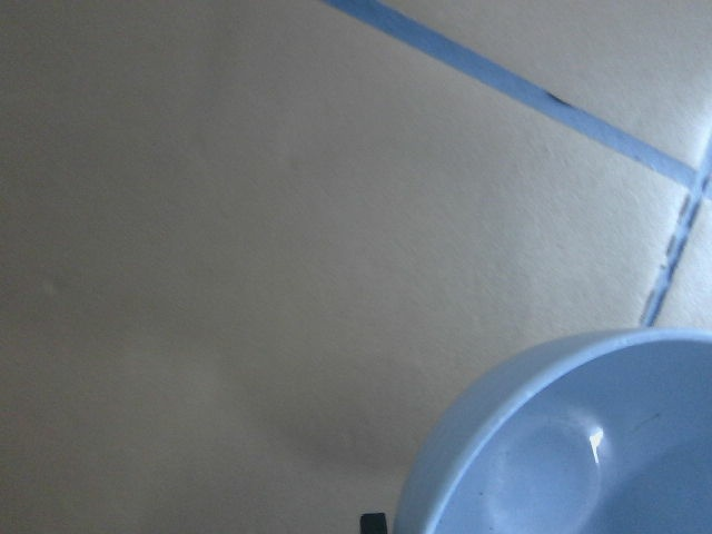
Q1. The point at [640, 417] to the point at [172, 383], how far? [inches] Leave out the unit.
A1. 7.0

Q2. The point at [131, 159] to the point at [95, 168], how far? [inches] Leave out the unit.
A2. 0.5

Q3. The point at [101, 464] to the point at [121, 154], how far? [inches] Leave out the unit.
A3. 4.7

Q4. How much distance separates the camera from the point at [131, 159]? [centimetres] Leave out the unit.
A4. 19.3

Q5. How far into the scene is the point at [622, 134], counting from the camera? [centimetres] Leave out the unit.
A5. 25.3

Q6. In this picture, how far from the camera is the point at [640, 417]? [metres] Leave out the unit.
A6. 0.192

